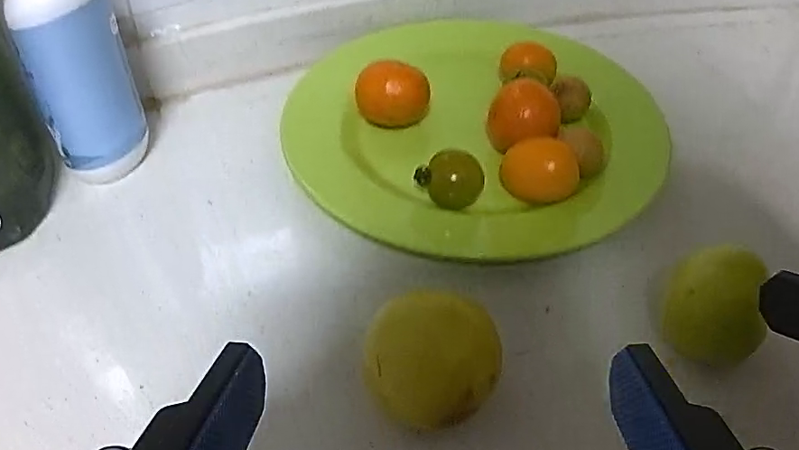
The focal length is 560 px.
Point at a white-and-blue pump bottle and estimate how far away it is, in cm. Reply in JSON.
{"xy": [60, 14], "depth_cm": 21.2}
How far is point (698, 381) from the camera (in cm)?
20.5
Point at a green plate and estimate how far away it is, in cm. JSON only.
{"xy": [355, 168], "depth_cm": 27.9}
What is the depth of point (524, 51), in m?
0.333
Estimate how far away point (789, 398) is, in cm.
19.7
